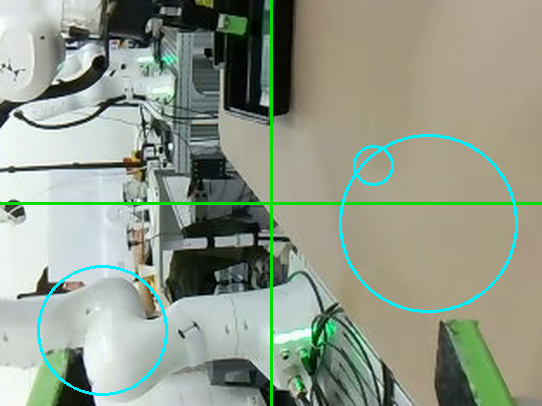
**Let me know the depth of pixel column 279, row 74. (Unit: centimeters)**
72.5 cm.

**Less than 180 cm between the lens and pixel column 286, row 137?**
Yes.

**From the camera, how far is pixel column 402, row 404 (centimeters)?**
79.7 cm.

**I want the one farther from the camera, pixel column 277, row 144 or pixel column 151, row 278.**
Pixel column 151, row 278.

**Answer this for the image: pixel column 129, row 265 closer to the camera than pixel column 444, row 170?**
No.

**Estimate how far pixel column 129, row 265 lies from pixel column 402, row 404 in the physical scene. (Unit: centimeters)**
196.5 cm.

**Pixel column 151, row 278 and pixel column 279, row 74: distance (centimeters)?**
212.6 cm.

